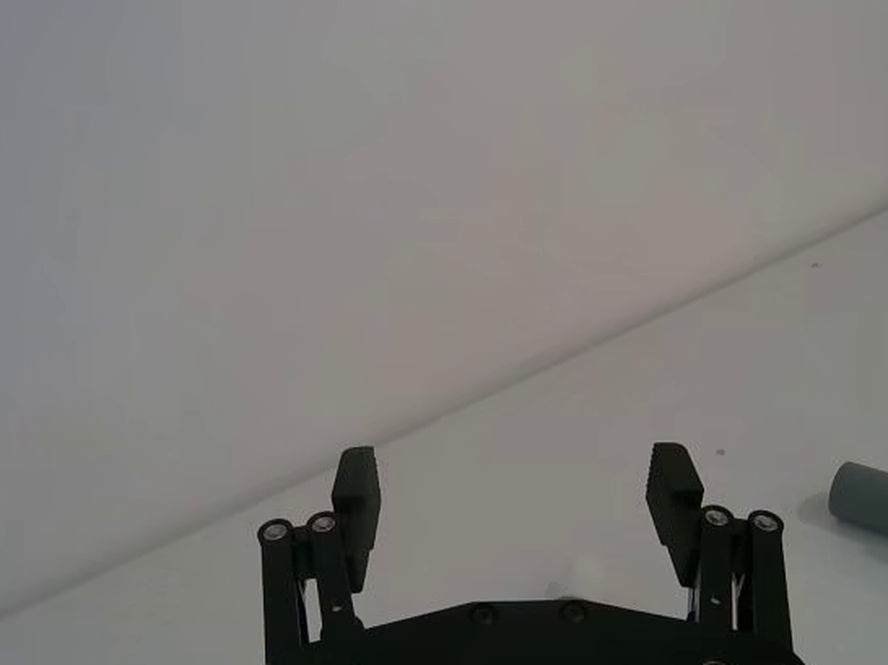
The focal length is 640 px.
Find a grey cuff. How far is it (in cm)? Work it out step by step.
Pixel: (872, 493)
Endpoints: (872, 527), (887, 473)
Size in the image = √((887 − 872)² + (527 − 473)²) = 56 px
Physical size ≈ 2.5 cm
Depth = focal length × physical size ÷ size in the image = 640 × 2.5 ÷ 56 = 28.6 cm
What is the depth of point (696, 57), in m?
0.469
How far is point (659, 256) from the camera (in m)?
0.525
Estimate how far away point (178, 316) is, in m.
0.341
